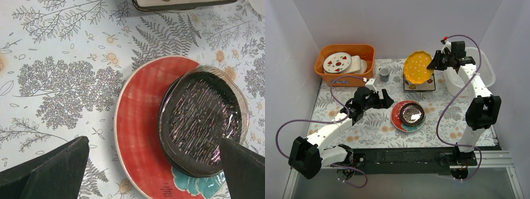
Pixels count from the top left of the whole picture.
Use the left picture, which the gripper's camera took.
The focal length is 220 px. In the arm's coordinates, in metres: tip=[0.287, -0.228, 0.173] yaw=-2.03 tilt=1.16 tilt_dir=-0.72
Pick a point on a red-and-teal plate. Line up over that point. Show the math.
Red-and-teal plate: at (143, 130)
Going straight down, the gripper lands at: (92, 151)
Gap right in the image ≈ 0.063 m
Gap up in the image ≈ 0.029 m
Image right, in the arm's axes = (cos(yaw), sin(yaw)) = (cos(-2.03), sin(-2.03)) = (-0.443, -0.896)
Image up, in the arm's axes = (-sin(yaw), cos(yaw)) = (0.896, -0.443)
Move = gap right * image right + gap up * image up = 0.063 * (-0.443, -0.896) + 0.029 * (0.896, -0.443) = (-0.002, -0.069) m
New position = tip + move = (0.287, -0.228) + (-0.002, -0.069) = (0.285, -0.297) m
Length of the move = sqrt((-0.002)^2 + (-0.069)^2) = 0.069 m
Already lined up (within 0.02 m)? 0.069 >= 0.02, so no
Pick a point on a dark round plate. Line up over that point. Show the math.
Dark round plate: at (200, 122)
Going straight down, the gripper lands at: (92, 151)
Gap right in the image ≈ 0.140 m
Gap up in the image ≈ 0.044 m
Image right, in the arm's axes = (cos(yaw), sin(yaw)) = (cos(-2.03), sin(-2.03)) = (-0.443, -0.896)
Image up, in the arm's axes = (-sin(yaw), cos(yaw)) = (0.896, -0.443)
Move = gap right * image right + gap up * image up = 0.140 * (-0.443, -0.896) + 0.044 * (0.896, -0.443) = (-0.023, -0.145) m
New position = tip + move = (0.287, -0.228) + (-0.023, -0.145) = (0.264, -0.373) m
Length of the move = sqrt((-0.023)^2 + (-0.145)^2) = 0.147 m
Already lined up (within 0.02 m)? 0.147 >= 0.02, so no
